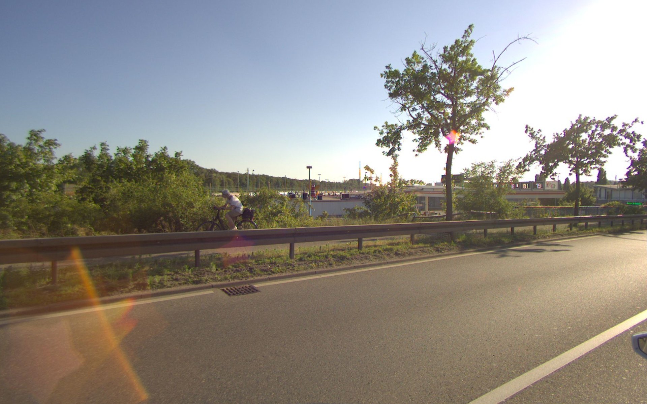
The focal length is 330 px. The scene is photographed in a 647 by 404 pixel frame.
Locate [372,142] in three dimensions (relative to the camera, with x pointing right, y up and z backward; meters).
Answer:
(1.75, 2.23, -12.36)

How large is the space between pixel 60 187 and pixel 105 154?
315cm

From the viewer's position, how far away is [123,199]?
30.8 feet

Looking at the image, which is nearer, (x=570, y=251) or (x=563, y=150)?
(x=570, y=251)

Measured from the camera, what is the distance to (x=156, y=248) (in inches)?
207

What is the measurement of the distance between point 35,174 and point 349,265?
8.72 meters

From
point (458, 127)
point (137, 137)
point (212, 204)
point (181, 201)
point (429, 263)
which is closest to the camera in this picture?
point (429, 263)

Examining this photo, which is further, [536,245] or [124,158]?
[124,158]

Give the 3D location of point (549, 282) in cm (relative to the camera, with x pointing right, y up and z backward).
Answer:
(414, -138, -613)

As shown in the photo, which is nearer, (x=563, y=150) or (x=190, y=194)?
(x=190, y=194)

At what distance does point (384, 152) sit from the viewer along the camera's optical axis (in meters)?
11.5

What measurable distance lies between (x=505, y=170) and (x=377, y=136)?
12399 mm

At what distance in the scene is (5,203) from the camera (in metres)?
9.15

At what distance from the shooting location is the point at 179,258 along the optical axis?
6.93 meters

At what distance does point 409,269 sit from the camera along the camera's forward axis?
6973mm

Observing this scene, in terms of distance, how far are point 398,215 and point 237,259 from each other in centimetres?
1028

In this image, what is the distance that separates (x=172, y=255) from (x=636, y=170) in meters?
33.3

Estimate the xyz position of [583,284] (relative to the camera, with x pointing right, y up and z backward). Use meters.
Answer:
(4.71, -1.40, -6.06)

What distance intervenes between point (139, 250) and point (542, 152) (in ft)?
68.8

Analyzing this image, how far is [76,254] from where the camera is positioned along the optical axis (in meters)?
4.69

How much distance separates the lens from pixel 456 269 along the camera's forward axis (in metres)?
7.04

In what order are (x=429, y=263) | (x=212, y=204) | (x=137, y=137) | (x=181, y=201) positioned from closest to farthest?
1. (x=429, y=263)
2. (x=181, y=201)
3. (x=212, y=204)
4. (x=137, y=137)

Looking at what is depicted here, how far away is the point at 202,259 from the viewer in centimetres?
661
